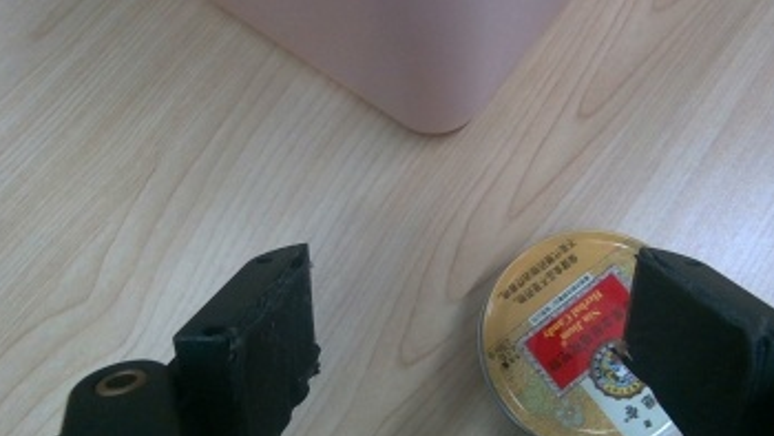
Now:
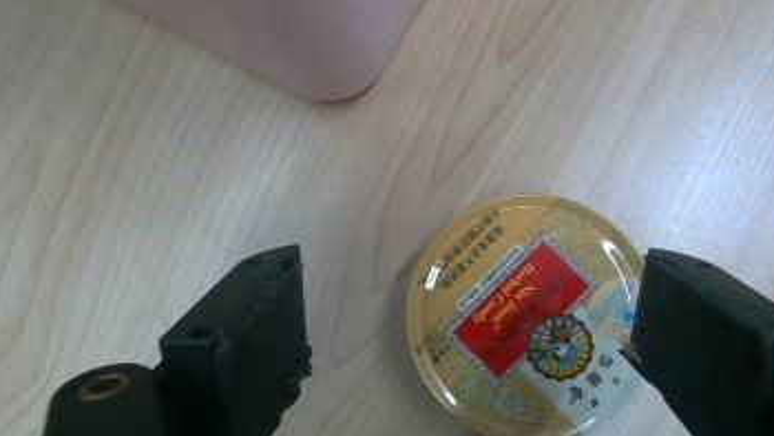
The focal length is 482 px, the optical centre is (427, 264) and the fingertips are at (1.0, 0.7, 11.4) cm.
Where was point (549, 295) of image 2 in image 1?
[613, 321]
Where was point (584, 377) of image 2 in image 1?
[640, 399]
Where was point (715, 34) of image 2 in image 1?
[768, 120]
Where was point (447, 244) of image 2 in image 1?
[526, 265]
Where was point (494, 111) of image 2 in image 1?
[569, 161]
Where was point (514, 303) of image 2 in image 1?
[581, 324]
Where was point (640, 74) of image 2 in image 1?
[700, 145]
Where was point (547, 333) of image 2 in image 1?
[608, 354]
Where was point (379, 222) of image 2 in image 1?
[457, 243]
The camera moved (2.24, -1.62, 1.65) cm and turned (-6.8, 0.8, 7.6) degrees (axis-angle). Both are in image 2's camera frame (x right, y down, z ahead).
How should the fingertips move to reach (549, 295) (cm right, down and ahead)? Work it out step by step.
Same point in image 1: (613, 321)
Lens distortion: small
Corrected for the turn = (613, 321) rotated by (6.8, -0.8, -7.6) degrees = (607, 239)
Disparity in x = 607 - 549 = 58 px
Pixels from centre = 607 - 427 = 180 px
Depth = (focal length × move right - pixels from centre × move ahead) / disparity = (482 × 2.24 - 180 × 1.65) / 58 = (1079.68 - 297) / 58 = 782.68 / 58 = 13.5 cm
Right of the camera = (x - centre x) × depth / focal length = (549 - 427) × 13.5 / 482 = 3.4 cm
Down from the camera = (y - centre y) × depth / focal length = (295 - 264) × 13.5 / 482 = 0.9 cm
From the fingertips = (right, down, depth) - fingertips = (3.4, 0.9, 13.5) - (1.0, 0.7, 11.4) = (2.4, 0.2, 2.1) cm
Between the fingers? no
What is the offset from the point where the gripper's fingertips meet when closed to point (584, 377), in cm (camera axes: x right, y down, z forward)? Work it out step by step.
Same point in image 1: (640, 399)
Lens distortion: small
Corrected for the turn = (640, 399) rotated by (6.8, -0.8, -7.6) degrees = (639, 311)
Disparity in y = 311 - 377 = -66 px
Pixels from centre = 311 - 264 = 47 px
Depth = (focal length × move down - pixels from centre × move ahead) / disparity = (482 × (-1.62) - 47 × 1.65) / (-66) = (-780.84 - 77.55) / (-66) = -858.39 / (-66) = 13.0 cm
Right of the camera = (x - centre x) × depth / focal length = (584 - 427) × 13.0 / 482 = 4.2 cm
Down from the camera = (y - centre y) × depth / focal length = (377 - 264) × 13.0 / 482 = 3.0 cm
From the fingertips = (right, down, depth) - fingertips = (4.2, 3.0, 13.0) - (1.0, 0.7, 11.4) = (3.2, 2.3, 1.6) cm
Between the fingers? no
